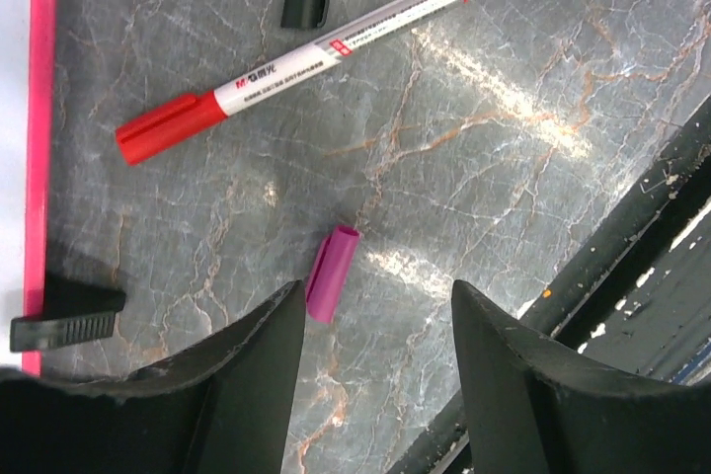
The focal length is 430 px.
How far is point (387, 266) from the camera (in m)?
0.19
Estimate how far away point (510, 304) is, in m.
0.20
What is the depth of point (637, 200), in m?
0.21
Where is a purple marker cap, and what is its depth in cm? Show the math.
Position in the image: (338, 247)
Edges: (314, 319), (344, 227)
Size in the image = sqrt((344 - 314)**2 + (319 - 227)**2) = 97 px
Actual size ~ 4.2 cm
Depth = focal length * actual size / size in the image = 430 * 4.2 / 97 = 18.6 cm
